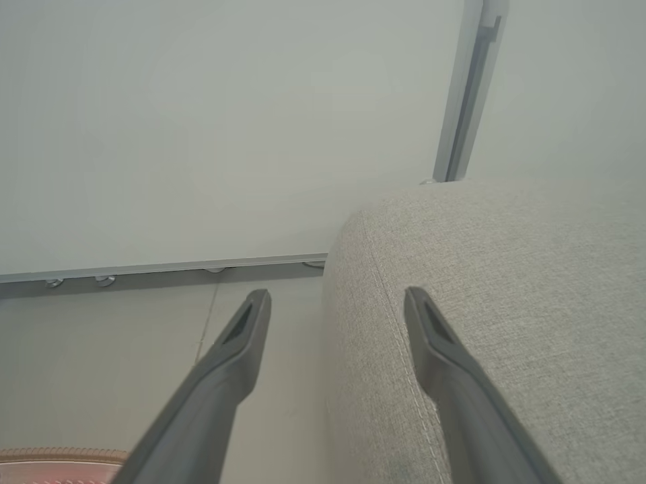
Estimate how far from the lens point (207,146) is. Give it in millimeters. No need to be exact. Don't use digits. five hundred eighty-three millimetres
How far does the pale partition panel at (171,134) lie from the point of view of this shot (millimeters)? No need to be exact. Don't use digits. five hundred sixty-five millimetres
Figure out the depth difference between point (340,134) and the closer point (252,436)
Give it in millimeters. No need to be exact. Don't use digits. one hundred twenty-five millimetres
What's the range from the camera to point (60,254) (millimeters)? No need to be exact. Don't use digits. six hundred sixty-four millimetres
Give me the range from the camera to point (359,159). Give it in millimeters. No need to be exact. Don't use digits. six hundred twenty-eight millimetres
